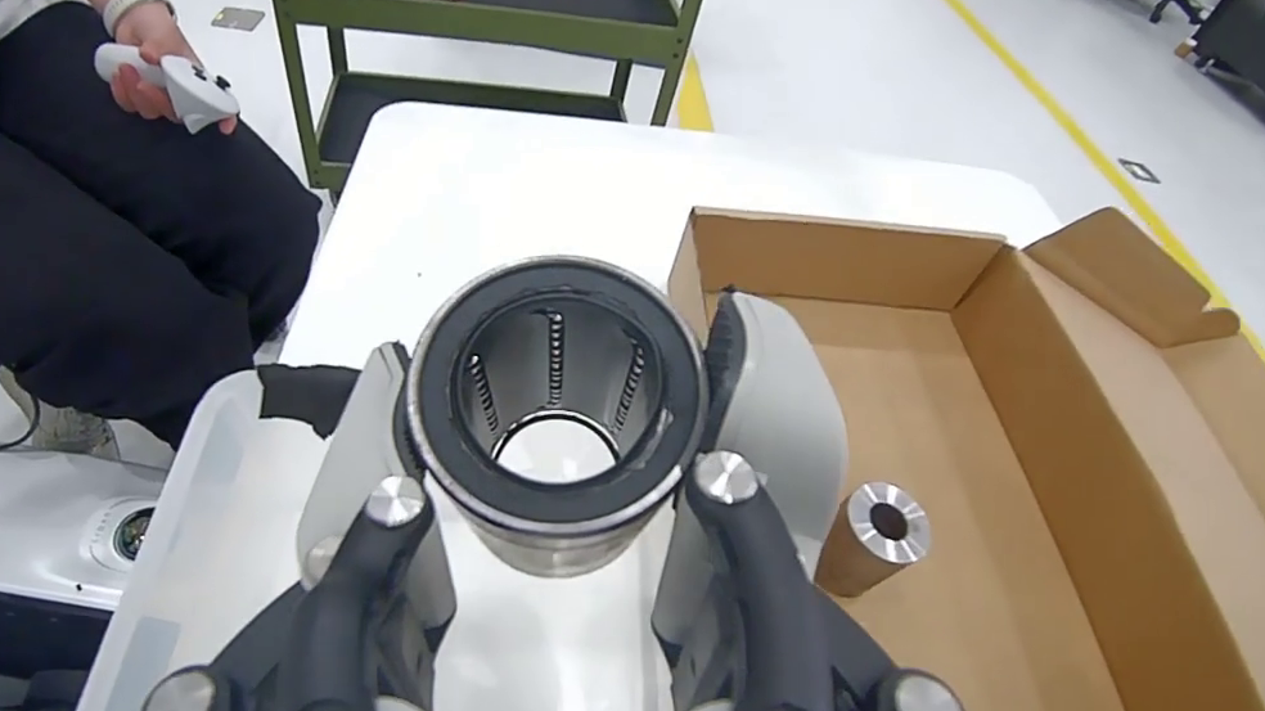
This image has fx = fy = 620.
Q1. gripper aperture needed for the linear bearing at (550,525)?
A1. about 0.051 metres

